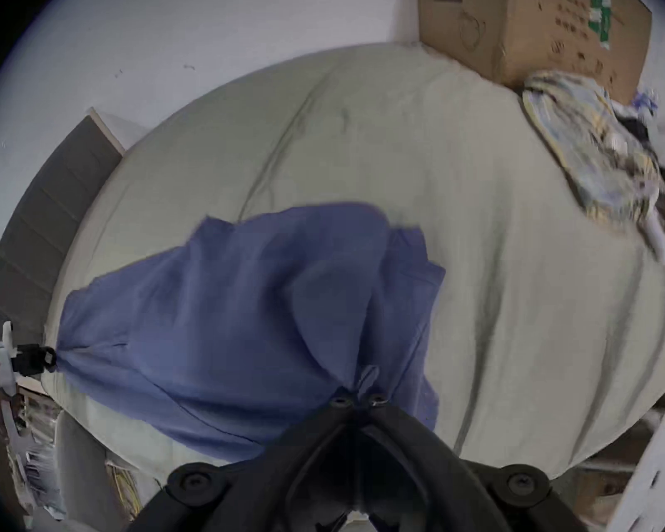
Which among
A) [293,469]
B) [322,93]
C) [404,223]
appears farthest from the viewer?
[322,93]

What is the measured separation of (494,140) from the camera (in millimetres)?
220

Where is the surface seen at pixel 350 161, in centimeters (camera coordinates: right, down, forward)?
(1.7, -11.3, 24.1)

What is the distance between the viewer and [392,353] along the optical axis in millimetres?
132

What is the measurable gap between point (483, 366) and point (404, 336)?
5.7 centimetres

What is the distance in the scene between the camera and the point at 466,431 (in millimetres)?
103

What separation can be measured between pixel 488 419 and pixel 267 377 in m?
0.150

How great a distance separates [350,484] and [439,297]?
0.413 feet

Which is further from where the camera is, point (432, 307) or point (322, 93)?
point (322, 93)

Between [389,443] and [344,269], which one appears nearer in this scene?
[389,443]

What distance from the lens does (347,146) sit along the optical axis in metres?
0.257

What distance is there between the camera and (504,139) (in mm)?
219

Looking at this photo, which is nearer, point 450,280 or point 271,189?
point 450,280

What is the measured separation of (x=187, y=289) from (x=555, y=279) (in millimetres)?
331

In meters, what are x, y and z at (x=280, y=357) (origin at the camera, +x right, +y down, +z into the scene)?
(-0.038, 0.063, 0.156)

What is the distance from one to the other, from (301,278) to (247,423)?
0.115 meters

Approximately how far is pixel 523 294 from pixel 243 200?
28.1cm

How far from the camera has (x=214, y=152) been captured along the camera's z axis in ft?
1.141

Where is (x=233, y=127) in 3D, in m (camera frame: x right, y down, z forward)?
(-0.195, -0.267, 0.386)

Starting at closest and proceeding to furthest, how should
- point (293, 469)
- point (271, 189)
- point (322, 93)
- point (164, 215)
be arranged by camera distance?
1. point (293, 469)
2. point (271, 189)
3. point (164, 215)
4. point (322, 93)

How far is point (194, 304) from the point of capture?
0.656 feet

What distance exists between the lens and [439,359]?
130 mm

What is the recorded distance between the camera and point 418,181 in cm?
20.6
